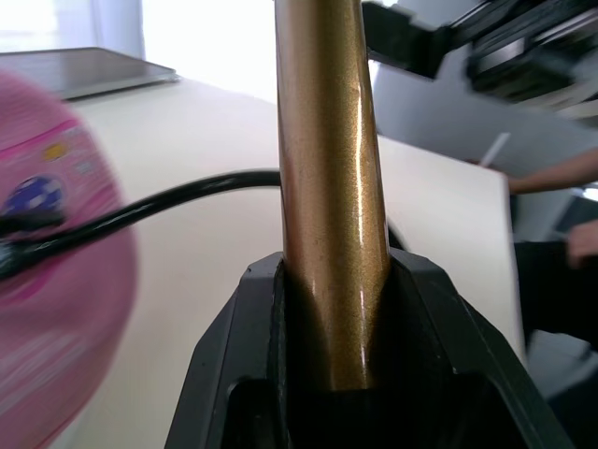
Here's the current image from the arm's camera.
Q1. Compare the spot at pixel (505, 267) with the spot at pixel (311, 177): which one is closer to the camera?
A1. Weighing the spot at pixel (505, 267) against the spot at pixel (311, 177) for camera distance, the nearer is the spot at pixel (311, 177).

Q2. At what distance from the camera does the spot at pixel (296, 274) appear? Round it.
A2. The depth of the spot at pixel (296, 274) is 0.08 meters.

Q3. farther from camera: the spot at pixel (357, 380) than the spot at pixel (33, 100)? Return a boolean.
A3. false

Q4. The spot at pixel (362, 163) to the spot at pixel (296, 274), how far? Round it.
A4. The direct distance between the spot at pixel (362, 163) and the spot at pixel (296, 274) works out to 0.03 meters.

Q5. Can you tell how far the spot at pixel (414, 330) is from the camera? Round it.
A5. Looking through the camera, the spot at pixel (414, 330) is about 0.07 meters away.

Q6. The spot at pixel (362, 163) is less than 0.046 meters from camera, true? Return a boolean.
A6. false

